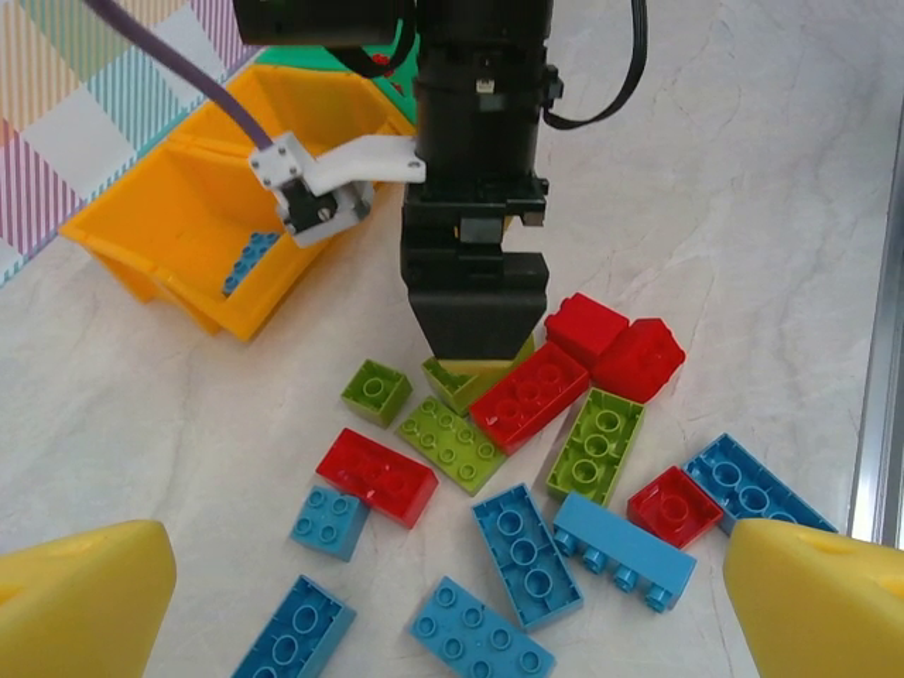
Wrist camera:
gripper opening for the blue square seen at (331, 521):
3.5 cm
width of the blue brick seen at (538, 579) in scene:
3.1 cm
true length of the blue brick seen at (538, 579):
6.4 cm
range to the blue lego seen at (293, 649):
27.7 cm
